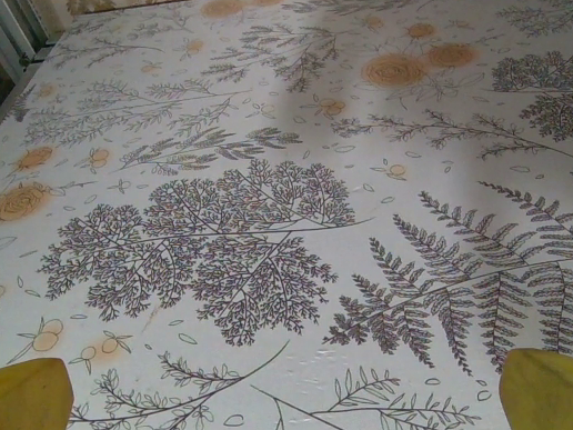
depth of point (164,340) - 176 millimetres
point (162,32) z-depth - 364 millimetres
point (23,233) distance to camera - 227 millimetres
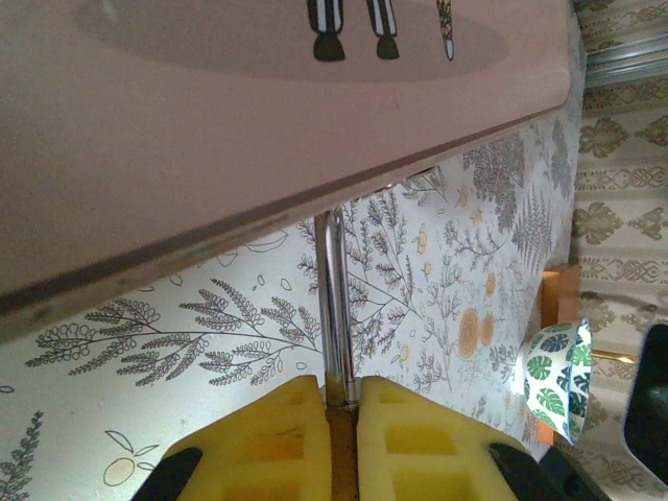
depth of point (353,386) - 85 millimetres
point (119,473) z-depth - 118 millimetres
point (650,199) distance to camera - 592 millimetres
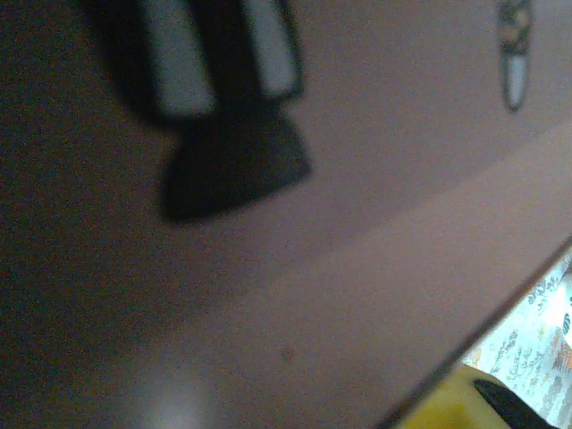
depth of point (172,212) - 99 millimetres
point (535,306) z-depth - 305 millimetres
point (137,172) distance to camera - 92 millimetres
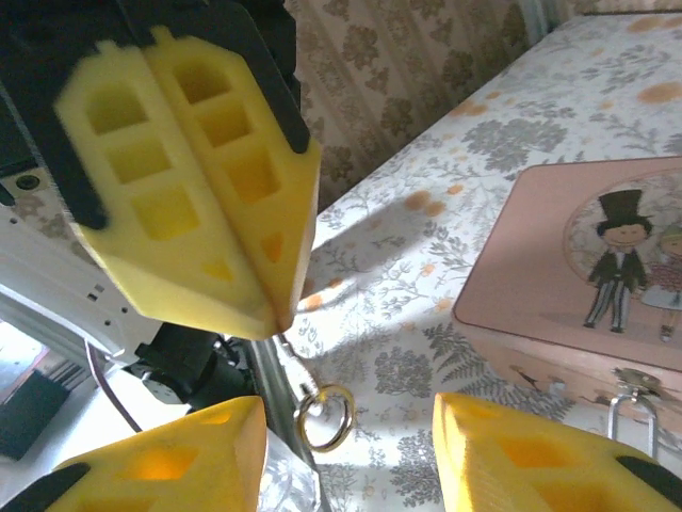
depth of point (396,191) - 629 millimetres
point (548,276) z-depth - 295 millimetres
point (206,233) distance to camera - 81 millimetres
